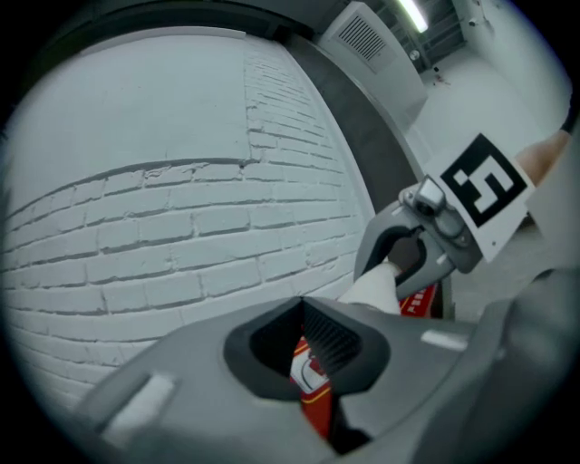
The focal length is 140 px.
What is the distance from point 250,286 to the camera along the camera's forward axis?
0.274 meters

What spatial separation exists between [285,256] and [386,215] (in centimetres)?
24.5

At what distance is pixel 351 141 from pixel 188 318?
83.2cm

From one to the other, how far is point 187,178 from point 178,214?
3.41 inches

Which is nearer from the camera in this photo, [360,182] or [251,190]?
[251,190]

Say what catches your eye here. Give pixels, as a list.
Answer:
- red box (313, 399)

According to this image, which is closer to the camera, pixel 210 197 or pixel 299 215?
pixel 210 197

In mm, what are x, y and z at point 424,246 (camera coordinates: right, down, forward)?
(120, 16, 102)

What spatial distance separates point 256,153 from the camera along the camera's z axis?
1.141ft

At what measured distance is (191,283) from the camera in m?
0.220

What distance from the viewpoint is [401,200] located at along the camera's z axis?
12.0 cm

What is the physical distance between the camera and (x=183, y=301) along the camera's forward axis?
0.668 feet

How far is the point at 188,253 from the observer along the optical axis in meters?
0.228

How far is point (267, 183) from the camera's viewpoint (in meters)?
0.347

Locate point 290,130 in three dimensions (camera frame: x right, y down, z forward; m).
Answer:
(-0.025, -0.369, 0.439)

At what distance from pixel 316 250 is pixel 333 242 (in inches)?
2.90

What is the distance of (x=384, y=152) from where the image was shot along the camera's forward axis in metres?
0.457
